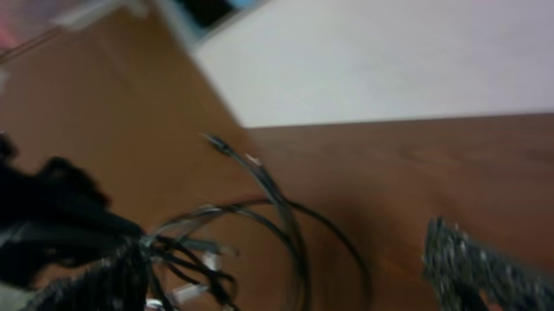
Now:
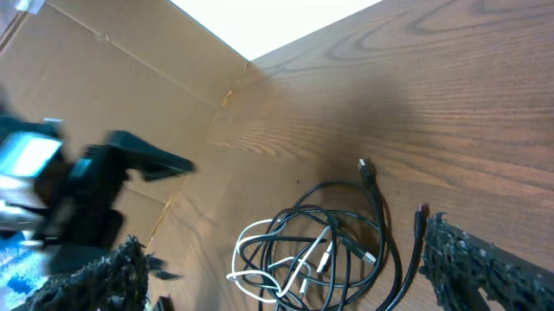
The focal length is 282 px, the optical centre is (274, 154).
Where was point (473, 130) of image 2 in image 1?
hidden
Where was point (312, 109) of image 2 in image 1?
[307, 190]
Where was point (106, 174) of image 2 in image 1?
moved
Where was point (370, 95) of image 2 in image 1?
[364, 194]
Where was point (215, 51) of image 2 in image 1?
[219, 112]
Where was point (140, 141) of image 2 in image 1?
moved
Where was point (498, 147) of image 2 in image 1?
hidden
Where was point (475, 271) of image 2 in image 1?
on the gripper
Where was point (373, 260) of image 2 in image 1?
out of view
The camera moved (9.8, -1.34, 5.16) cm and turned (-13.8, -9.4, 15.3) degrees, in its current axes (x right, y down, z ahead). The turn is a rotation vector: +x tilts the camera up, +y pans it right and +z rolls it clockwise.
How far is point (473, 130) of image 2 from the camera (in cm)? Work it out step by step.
Match in image 1: hidden, so can't triangulate
Estimated depth ≈ 28.0 cm
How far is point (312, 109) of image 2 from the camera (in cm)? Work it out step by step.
Match in image 1: (307, 190)
Lens distortion: small
With the camera's turn undone = (307, 190) rotated by (13.8, 9.4, -15.3) degrees = (355, 106)
Shift in x = 355 − 312 = 43 px
Pixels from centre = 355 − 274 = 81 px
Depth = (focal length × move right − pixels from centre × move ahead) ÷ shift = (282 × 9.8 − 81 × 5.16) ÷ 43 = (2763.6 − 417.96) ÷ 43 = 2345.64 ÷ 43 = 54.5 cm
